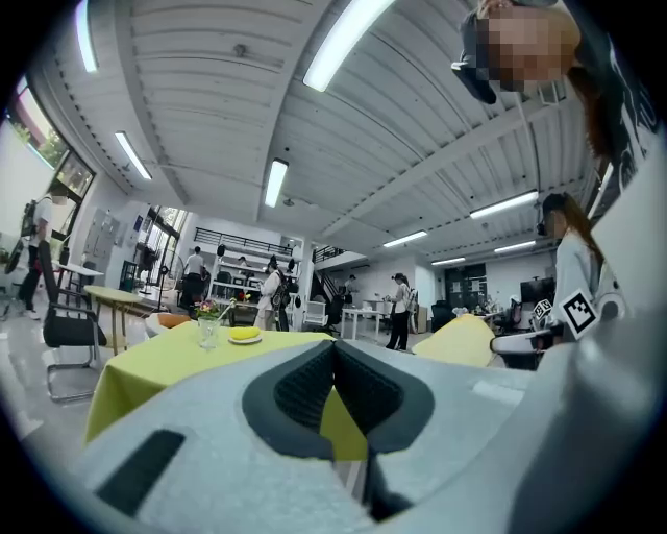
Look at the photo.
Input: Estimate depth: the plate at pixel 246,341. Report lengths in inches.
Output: 21.7in
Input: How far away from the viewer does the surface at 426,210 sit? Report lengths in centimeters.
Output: 294.2cm
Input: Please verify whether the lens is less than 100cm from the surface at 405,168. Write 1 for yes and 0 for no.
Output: 0
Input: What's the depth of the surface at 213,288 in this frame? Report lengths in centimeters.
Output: 297.3cm
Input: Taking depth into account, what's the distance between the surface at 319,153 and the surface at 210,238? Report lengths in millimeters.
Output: 5888mm
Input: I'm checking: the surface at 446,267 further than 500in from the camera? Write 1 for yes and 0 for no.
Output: 0
